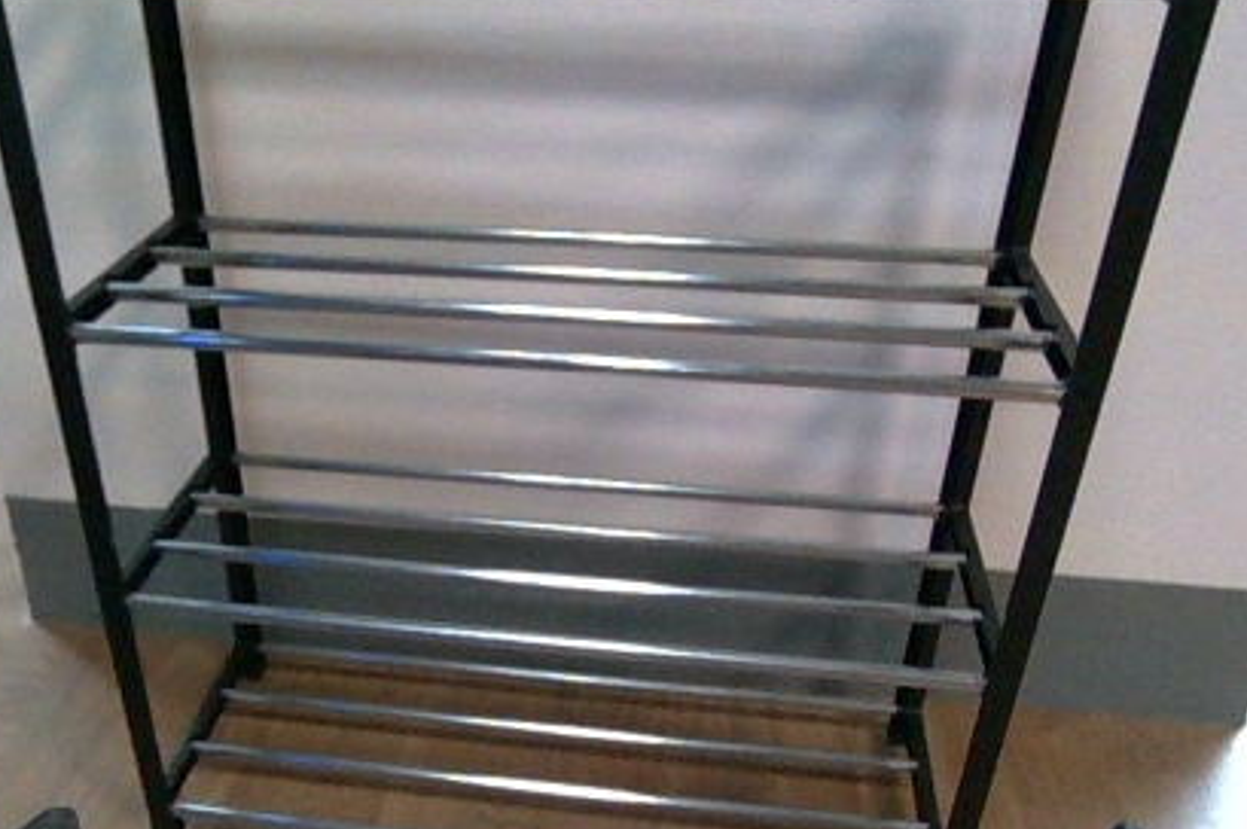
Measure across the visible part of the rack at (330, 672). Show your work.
Actual size ≈ 48.5 cm
Edge pixels: (53, 387), (1105, 387)
Apparent size = 1105 - 53 = 1052 px
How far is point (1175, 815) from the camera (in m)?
0.797
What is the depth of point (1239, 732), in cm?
86.3
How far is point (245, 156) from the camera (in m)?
0.736
